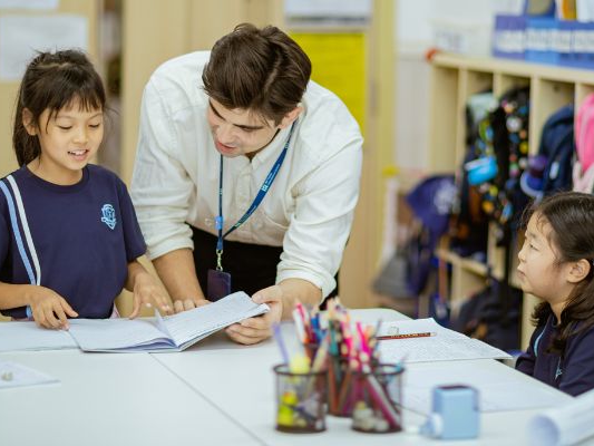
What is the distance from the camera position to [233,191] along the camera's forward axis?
2732 millimetres

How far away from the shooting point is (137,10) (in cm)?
461

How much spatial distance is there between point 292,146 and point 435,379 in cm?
83

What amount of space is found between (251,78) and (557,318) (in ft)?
2.66

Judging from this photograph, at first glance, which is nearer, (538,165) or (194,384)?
(194,384)

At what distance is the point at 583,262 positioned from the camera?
2295mm

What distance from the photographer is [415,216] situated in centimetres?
469

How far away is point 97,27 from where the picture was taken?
4551mm

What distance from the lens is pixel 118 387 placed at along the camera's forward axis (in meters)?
2.00

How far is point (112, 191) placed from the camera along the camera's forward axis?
259 centimetres

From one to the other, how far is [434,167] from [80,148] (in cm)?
250

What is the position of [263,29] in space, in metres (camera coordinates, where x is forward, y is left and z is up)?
(2.47, 0.07, 0.42)

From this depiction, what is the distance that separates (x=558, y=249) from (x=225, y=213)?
867 mm

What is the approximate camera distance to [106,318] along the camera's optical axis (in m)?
2.57

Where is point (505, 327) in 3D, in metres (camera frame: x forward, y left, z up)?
(4.09, -0.76, -0.38)

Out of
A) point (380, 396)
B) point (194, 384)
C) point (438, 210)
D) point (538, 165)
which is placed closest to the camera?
point (380, 396)

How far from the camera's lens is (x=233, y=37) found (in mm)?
2424

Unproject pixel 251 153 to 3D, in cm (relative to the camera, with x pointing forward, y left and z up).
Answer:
(267, 11, 17)

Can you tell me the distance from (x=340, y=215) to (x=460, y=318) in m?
1.77

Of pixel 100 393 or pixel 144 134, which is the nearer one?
pixel 100 393

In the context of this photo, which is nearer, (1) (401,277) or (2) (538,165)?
(2) (538,165)

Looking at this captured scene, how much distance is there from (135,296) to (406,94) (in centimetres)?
289

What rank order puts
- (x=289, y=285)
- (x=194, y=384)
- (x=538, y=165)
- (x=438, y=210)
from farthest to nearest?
(x=438, y=210) > (x=538, y=165) > (x=289, y=285) > (x=194, y=384)
